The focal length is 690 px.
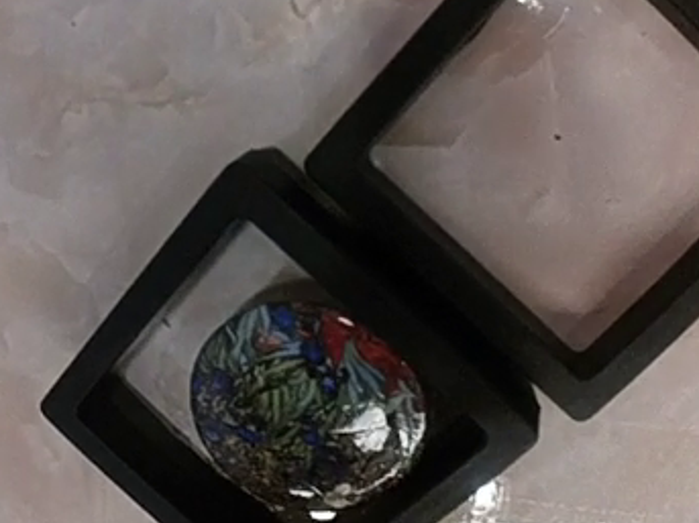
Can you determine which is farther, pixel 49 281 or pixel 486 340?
pixel 49 281

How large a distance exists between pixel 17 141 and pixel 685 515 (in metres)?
0.165

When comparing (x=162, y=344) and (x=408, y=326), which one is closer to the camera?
(x=408, y=326)

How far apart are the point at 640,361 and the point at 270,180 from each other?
7.2 centimetres

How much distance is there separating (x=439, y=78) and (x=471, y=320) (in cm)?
4.2

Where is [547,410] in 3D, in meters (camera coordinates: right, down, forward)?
(0.039, 0.029, 0.134)

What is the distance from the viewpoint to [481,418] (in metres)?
0.116

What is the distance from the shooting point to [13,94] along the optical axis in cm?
13.8

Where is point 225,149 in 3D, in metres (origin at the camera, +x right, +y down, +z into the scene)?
(-0.023, -0.021, 0.132)

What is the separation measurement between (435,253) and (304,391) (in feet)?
0.108

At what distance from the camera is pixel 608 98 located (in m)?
0.116

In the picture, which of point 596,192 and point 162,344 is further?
point 162,344

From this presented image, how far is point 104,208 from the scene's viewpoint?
14.0 centimetres

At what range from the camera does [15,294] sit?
151 millimetres

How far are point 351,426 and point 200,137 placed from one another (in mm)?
61

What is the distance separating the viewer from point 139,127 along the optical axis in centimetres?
13.4

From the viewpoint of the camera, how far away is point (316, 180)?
12.1cm

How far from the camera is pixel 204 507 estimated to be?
13.5 centimetres

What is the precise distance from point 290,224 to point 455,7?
44 mm

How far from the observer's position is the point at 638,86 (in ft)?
0.375

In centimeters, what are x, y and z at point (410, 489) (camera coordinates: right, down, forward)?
(1.1, 4.1, 12.5)
